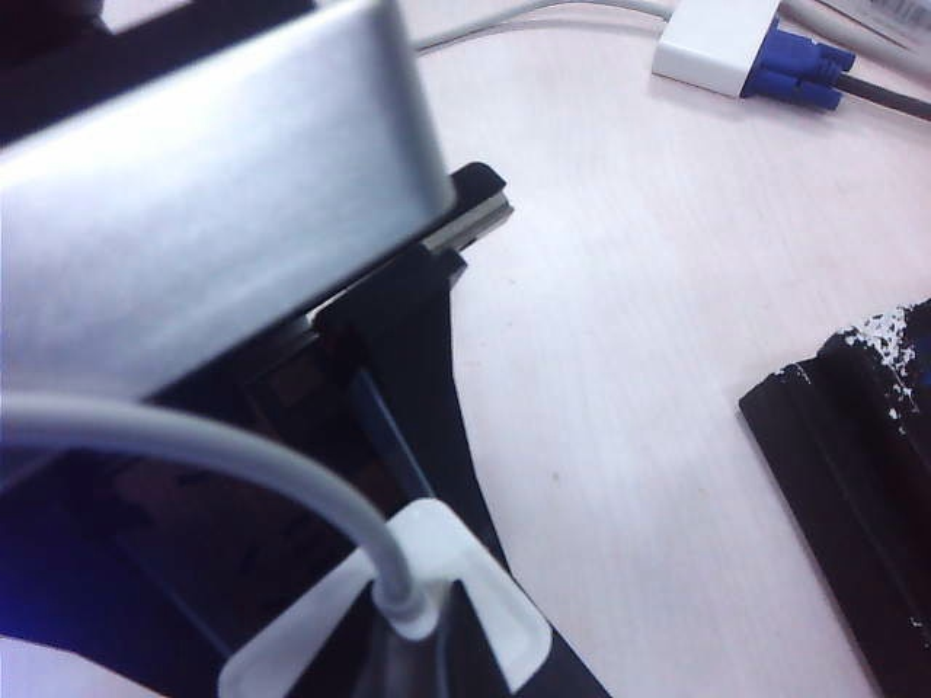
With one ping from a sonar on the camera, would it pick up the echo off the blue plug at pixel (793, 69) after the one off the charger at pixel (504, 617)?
yes
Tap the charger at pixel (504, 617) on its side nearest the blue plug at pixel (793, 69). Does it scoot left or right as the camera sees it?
left
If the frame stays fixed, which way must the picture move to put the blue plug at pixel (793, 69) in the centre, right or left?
left
